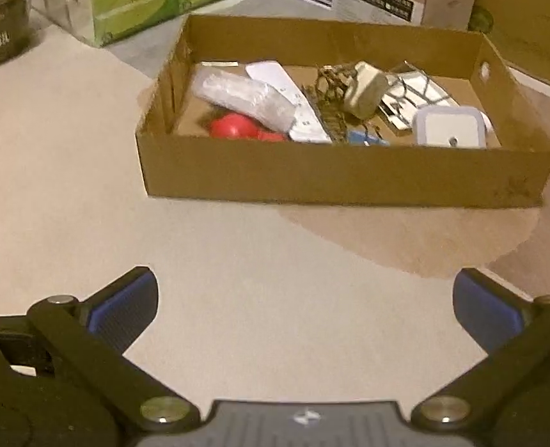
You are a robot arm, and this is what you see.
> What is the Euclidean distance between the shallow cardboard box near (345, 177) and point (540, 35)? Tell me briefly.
14.4 inches
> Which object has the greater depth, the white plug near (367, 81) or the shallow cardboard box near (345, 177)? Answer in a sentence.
That would be the white plug.
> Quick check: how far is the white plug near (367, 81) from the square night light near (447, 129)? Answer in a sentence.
I'd say 3.6 inches.
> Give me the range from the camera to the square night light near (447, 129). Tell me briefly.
14.7 inches, roughly.
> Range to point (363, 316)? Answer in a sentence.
Its depth is about 12.2 inches.
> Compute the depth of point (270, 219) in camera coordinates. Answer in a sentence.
It's 14.4 inches away.
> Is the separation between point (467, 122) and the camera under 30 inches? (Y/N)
Y
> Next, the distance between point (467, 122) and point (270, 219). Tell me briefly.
About 7.2 inches.
